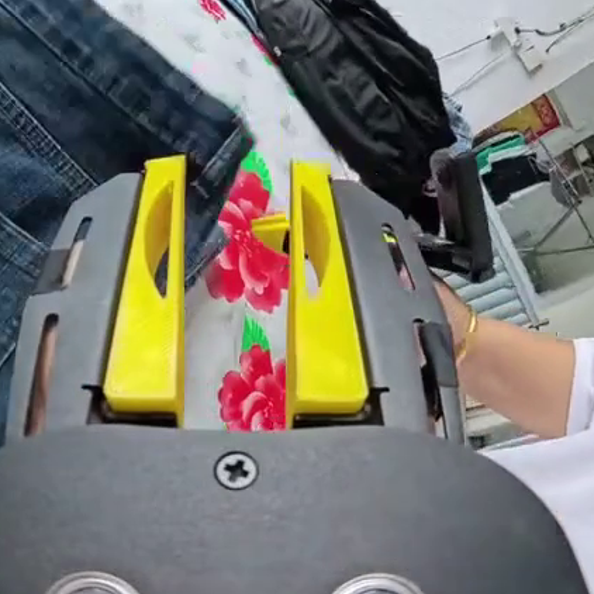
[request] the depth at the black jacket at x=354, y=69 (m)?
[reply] Estimated at 0.747 metres.
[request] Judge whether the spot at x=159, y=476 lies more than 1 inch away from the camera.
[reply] Yep.
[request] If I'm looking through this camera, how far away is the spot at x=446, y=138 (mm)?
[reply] Roughly 817 millimetres from the viewpoint.
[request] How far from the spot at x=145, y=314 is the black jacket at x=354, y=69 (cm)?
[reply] 84.1 centimetres
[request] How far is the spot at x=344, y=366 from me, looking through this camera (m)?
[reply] 0.076 metres.
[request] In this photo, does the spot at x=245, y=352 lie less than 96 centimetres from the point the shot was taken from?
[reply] Yep.
